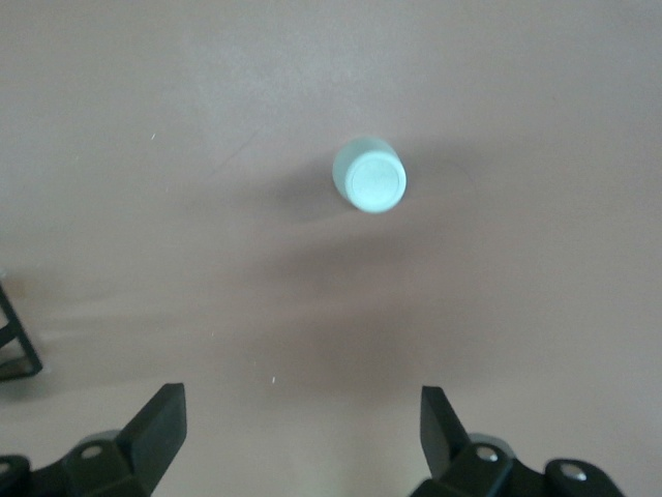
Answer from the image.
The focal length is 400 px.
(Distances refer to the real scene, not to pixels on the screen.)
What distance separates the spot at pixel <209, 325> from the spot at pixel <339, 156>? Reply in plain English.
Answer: About 26.1cm, straight-line.
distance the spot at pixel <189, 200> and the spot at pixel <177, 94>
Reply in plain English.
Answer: My estimate is 11.1cm.
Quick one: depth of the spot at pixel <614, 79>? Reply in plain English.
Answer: The spot at pixel <614, 79> sits about 42.4cm away.
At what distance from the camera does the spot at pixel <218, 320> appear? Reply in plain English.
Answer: Close to 49.5cm.
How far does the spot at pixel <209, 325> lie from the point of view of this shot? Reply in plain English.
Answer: The camera is 49.6cm from the spot at pixel <209, 325>.
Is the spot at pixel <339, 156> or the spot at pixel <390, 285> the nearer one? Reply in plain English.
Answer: The spot at pixel <339, 156> is closer.
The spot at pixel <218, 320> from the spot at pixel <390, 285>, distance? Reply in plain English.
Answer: Approximately 21.6cm.
